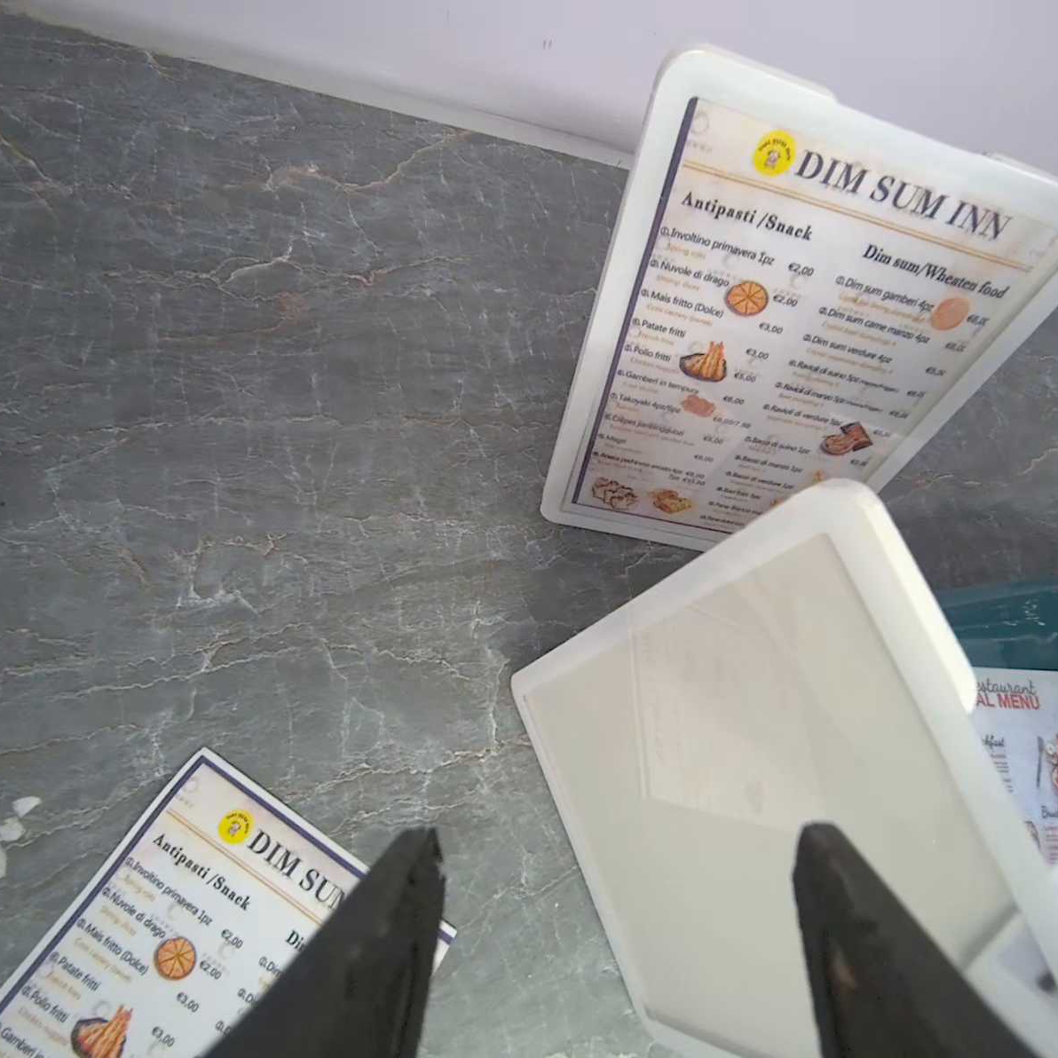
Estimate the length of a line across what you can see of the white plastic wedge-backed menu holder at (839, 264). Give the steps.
True size ~ 16.7 cm
Edges: (603, 276), (980, 384)
Size in pixels = sqrt((980 - 603)**2 + (384 - 276)**2) = 392 px
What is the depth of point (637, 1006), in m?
0.281
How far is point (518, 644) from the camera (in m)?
0.320
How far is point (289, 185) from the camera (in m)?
0.370
